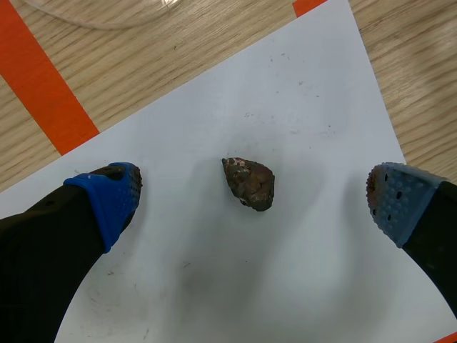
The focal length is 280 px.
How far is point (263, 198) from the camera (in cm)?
10.9
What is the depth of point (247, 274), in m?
0.15
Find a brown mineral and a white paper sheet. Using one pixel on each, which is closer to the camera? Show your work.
Brown mineral: at (250, 179), depth ≈ 10.8 cm
White paper sheet: at (203, 269), depth ≈ 14.3 cm
Depths: 10.8 < 14.3
Closer to the camera: brown mineral
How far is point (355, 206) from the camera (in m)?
0.14
